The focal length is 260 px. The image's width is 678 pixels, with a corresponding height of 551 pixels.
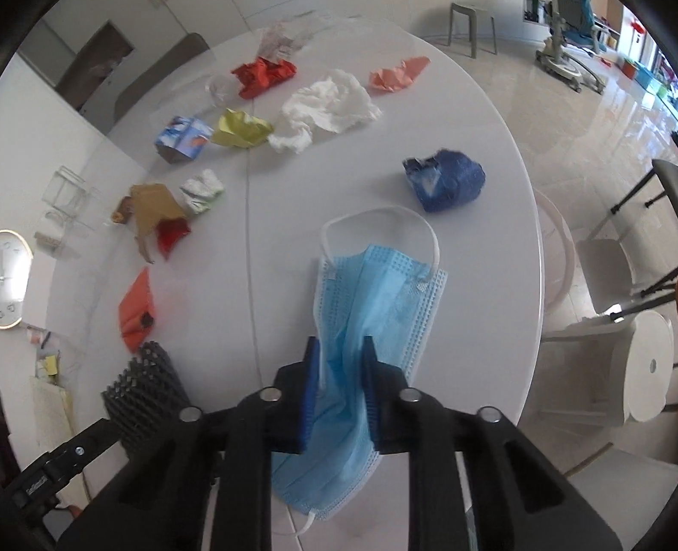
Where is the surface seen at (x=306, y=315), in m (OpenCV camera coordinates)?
(-0.019, 0.024, 0.156)

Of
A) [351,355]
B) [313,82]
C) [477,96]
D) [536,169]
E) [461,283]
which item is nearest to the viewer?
[351,355]

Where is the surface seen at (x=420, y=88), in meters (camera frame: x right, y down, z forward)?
(0.078, -0.179, 0.197)

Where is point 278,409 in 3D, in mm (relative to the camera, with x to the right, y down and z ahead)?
(-19, 41, 72)

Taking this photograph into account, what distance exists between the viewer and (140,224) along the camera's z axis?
177mm

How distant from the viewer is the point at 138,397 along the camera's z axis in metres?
0.140

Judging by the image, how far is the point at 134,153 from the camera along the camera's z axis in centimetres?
34.5

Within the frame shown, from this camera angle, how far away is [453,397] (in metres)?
0.120

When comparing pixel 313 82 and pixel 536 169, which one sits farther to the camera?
pixel 536 169

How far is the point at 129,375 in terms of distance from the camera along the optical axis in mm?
149

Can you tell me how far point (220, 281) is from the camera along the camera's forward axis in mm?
182

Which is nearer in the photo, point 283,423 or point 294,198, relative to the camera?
point 283,423

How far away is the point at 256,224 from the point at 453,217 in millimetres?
138

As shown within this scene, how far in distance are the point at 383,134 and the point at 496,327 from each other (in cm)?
16.2

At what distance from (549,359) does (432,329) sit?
907 millimetres

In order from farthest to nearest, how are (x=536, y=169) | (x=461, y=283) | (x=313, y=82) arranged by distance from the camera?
(x=536, y=169)
(x=313, y=82)
(x=461, y=283)

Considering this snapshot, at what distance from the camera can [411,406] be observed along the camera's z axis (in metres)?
0.071

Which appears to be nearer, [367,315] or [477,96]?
[367,315]

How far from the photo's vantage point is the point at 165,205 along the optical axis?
7.39 inches

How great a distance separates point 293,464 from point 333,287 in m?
0.098

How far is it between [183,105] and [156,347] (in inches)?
11.40

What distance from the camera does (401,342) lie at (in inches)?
5.10

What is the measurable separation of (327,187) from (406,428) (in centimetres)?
16.1
